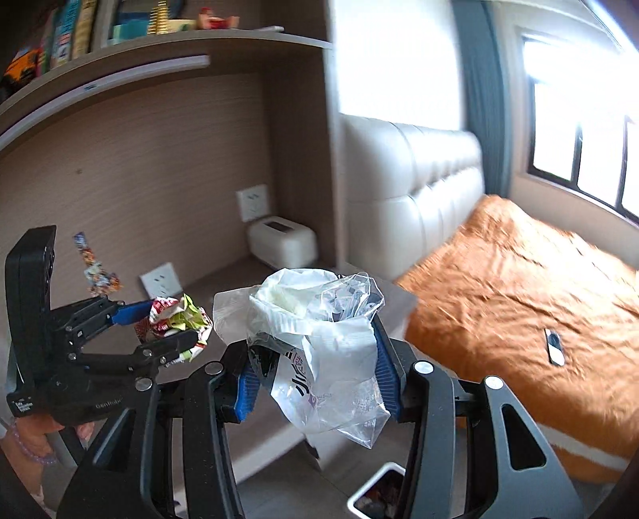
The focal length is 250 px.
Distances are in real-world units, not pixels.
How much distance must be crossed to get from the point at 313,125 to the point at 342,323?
0.47m

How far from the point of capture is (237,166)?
1.812ft

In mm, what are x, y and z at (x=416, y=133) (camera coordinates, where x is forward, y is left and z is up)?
(837, -393, 522)

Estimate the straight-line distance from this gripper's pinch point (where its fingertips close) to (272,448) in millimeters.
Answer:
303

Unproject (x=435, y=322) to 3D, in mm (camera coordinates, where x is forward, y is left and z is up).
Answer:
(748, -394, -202)

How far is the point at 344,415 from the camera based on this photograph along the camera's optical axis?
0.09m

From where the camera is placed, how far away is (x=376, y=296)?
0.11m

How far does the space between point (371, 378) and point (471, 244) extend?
1.33 metres

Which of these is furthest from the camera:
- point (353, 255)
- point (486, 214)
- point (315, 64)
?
point (486, 214)

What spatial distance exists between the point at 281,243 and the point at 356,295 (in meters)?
0.45

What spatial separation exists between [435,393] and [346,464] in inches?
42.05

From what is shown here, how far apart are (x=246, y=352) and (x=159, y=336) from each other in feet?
0.39

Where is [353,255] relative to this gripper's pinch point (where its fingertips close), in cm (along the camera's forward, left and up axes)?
(67.6, -11.2, 6.1)

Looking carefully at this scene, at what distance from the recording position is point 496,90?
123.8cm

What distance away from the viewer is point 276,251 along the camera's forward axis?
1.812ft

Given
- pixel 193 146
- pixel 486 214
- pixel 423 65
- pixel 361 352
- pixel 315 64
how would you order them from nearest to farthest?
1. pixel 361 352
2. pixel 315 64
3. pixel 193 146
4. pixel 423 65
5. pixel 486 214

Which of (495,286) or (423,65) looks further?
(423,65)

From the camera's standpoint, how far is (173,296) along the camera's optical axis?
53.2cm

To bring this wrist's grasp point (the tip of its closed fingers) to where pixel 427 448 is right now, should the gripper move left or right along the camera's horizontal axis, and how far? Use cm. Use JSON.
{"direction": "right", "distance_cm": 2.4}

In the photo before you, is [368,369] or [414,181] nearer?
[368,369]

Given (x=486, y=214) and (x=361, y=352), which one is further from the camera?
(x=486, y=214)

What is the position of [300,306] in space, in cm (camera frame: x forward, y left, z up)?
(9.3, 0.7, -1.7)

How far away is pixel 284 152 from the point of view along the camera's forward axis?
55.3cm

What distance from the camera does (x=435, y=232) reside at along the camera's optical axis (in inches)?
38.72

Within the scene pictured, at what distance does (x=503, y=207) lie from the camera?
54.23 inches

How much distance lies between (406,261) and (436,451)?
878mm

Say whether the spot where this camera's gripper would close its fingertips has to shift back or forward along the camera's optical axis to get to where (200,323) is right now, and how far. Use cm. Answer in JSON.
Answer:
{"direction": "forward", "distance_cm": 5.9}
